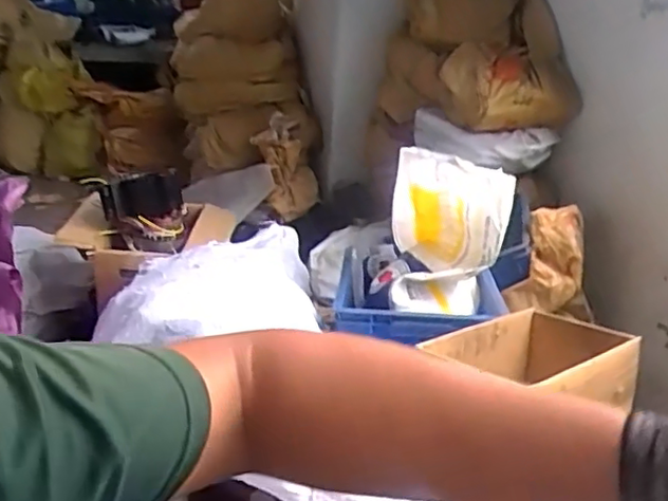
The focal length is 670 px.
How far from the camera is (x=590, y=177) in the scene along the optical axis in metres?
1.681

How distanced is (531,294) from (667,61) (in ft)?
1.898

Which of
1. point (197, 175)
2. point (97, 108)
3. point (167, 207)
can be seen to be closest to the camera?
point (167, 207)

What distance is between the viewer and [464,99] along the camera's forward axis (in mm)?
1611

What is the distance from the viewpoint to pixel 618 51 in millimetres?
1565

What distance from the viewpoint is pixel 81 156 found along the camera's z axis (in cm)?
255.1

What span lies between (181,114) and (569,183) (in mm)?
1287

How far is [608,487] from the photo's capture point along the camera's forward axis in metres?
0.361

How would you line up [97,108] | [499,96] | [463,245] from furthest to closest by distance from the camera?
[97,108], [499,96], [463,245]

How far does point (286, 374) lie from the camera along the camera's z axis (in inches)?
16.12

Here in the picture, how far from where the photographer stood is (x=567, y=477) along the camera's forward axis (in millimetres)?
368

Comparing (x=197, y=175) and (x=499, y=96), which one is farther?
(x=197, y=175)

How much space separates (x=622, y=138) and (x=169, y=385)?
149.0cm

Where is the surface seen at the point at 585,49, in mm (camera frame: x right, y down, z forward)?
(620, -498, 1667)

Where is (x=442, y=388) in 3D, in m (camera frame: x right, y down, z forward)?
(0.061, 0.078, 0.379)

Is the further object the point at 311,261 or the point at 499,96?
the point at 311,261

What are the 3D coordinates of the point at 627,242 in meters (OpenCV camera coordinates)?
(0.679, -0.018, 1.560)

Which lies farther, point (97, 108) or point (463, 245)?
point (97, 108)

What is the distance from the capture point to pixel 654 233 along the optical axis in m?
1.479

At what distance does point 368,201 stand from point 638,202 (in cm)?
77.4

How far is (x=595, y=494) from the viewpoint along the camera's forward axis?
367mm

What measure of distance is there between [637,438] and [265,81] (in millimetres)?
2029

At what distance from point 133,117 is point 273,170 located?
2.137 feet
